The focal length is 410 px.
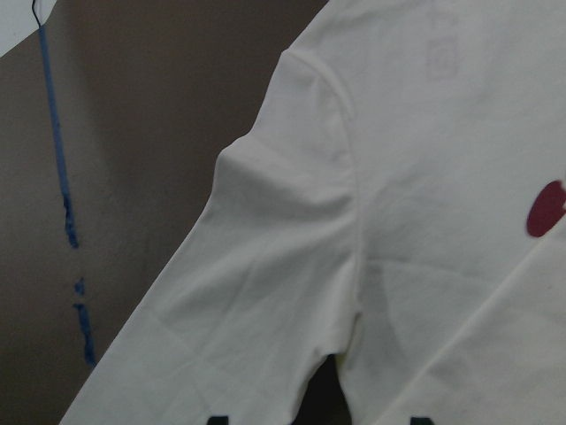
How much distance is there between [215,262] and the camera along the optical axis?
303 millimetres

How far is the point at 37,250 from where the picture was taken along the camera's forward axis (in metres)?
0.378

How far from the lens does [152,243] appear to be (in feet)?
1.082

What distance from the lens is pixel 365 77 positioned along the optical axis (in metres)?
0.283

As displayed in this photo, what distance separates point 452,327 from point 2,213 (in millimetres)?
420

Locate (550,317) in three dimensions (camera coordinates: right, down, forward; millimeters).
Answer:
(140, 56, 215)

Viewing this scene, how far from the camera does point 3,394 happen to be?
0.364m

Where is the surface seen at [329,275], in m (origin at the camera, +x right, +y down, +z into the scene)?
(0.030, 0.042, 0.268)

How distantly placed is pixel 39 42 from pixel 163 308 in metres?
0.329

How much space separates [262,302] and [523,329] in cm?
15.8

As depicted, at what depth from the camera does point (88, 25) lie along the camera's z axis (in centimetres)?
40.9

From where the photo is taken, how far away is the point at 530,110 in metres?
0.239

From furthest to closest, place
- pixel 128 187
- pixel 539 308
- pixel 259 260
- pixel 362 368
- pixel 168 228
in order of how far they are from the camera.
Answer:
pixel 128 187
pixel 168 228
pixel 259 260
pixel 362 368
pixel 539 308

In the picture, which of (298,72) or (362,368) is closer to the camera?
(362,368)

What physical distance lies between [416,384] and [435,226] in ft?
0.303

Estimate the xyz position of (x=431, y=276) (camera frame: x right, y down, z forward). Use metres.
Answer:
(0.087, 0.039, 0.241)

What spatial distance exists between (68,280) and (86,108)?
16.1 centimetres

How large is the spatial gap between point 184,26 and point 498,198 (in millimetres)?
289

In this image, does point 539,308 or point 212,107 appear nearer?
point 539,308

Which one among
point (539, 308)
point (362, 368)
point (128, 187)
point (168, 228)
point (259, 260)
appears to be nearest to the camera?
point (539, 308)

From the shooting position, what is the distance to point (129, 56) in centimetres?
37.9

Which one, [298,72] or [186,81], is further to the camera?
[186,81]

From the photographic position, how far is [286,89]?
307 millimetres
